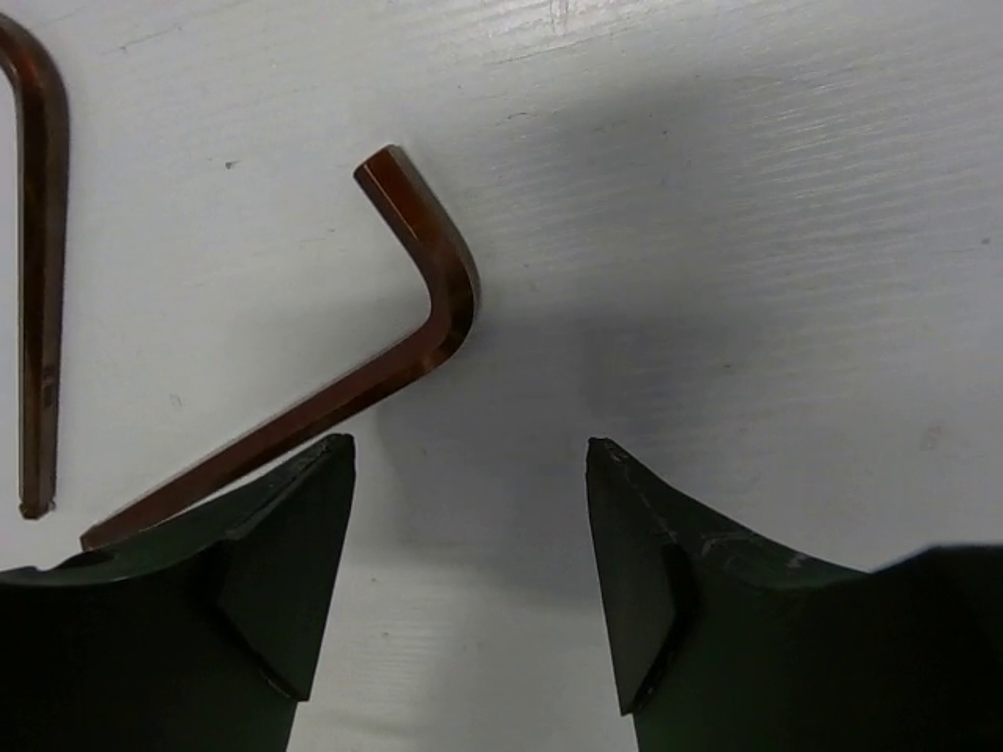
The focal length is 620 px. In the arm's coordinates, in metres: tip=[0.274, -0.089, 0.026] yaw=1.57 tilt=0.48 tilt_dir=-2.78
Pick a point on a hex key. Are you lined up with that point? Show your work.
Hex key: at (39, 94)
Going straight down, the gripper lands at: (479, 423)
Gap right in the picture ~ -0.099 m
Gap up in the picture ~ 0.079 m
Picture right, in the arm's axes = (cos(yaw), sin(yaw)) = (cos(1.57), sin(1.57)) = (0.001, 1.000)
Picture up, in the arm's axes = (-sin(yaw), cos(yaw)) = (-1.000, 0.001)
Move = gap right * picture right + gap up * picture up = -0.099 * (0.001, 1.000) + 0.079 * (-1.000, 0.001) = (-0.079, -0.099) m
Goal = tip + move = (0.274, -0.089) + (-0.079, -0.099) = (0.195, -0.188) m
Length of the move = sqrt((-0.079)**2 + (-0.099)**2) = 0.127 m
Lined up (within 0.02 m)? 0.127 >= 0.02, so no
